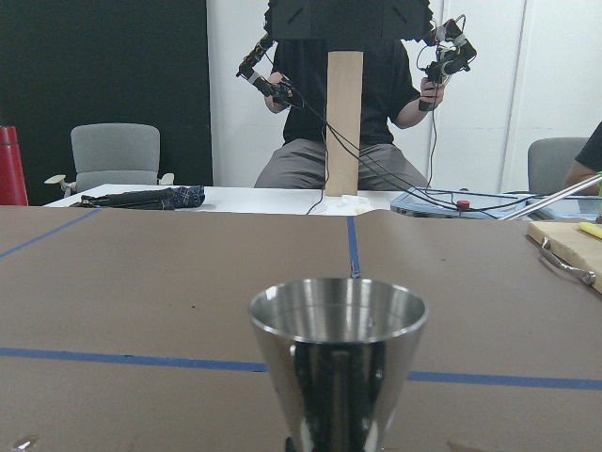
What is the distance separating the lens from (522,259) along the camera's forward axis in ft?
1.65

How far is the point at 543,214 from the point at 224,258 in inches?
32.88

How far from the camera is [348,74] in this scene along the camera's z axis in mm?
1191

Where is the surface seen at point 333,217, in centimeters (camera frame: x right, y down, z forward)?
(4.9, -1.6, 67.0)

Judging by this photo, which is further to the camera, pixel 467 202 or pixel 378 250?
pixel 467 202

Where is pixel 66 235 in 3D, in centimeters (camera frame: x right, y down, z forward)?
(-31.3, 1.0, 58.2)

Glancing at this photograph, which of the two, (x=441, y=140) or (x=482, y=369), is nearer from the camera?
(x=482, y=369)

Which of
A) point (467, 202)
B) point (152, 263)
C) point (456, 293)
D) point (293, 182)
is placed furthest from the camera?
point (293, 182)

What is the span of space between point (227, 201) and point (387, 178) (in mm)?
567

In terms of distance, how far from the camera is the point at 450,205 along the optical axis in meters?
1.05

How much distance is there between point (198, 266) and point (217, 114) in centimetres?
217.0

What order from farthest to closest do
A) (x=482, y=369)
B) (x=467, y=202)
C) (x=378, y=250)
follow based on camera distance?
1. (x=467, y=202)
2. (x=378, y=250)
3. (x=482, y=369)

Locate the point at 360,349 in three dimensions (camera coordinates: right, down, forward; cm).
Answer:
(2.0, 4.1, 14.9)

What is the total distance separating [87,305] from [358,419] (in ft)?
1.02

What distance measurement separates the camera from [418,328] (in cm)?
16.1

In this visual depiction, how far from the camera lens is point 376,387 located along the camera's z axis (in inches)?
6.16

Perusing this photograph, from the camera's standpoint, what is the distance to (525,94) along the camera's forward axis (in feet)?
7.83

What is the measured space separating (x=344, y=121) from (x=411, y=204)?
32.7 cm

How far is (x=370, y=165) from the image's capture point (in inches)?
60.32

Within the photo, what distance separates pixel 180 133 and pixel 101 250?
6.550 ft

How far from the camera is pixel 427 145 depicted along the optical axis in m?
2.50

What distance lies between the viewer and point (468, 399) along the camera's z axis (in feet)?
0.89

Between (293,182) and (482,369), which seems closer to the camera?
(482,369)
